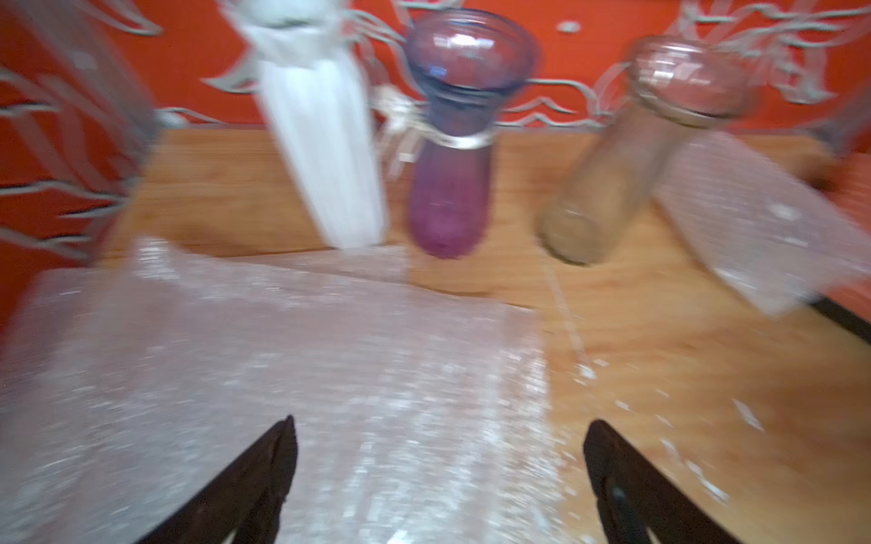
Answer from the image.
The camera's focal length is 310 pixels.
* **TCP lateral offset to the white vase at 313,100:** left: 89 mm
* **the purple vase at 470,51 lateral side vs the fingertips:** right
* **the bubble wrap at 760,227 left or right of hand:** right
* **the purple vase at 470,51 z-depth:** 241 mm
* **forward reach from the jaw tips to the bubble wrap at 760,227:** 252 mm
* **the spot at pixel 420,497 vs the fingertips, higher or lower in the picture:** lower
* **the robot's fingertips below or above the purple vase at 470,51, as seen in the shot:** below
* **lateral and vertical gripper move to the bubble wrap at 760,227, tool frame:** right: 351 mm, down: 30 mm
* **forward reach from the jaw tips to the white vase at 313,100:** 177 mm
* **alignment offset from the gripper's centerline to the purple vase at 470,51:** right: 24 mm, up: 119 mm
